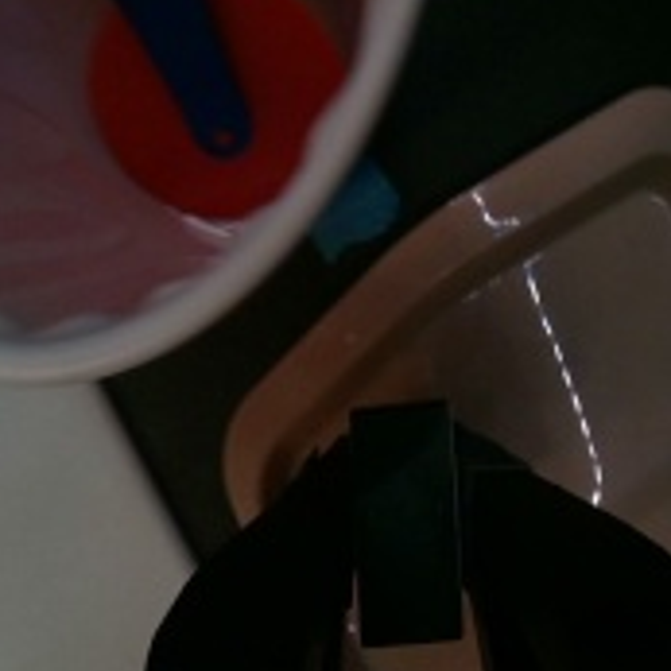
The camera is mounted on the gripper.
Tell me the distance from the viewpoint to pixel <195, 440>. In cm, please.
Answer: 17.7 centimeters
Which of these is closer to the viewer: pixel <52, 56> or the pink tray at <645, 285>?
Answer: pixel <52, 56>
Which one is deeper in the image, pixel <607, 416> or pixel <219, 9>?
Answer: pixel <607, 416>
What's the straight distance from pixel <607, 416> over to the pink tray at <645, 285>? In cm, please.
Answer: 2.9 centimeters
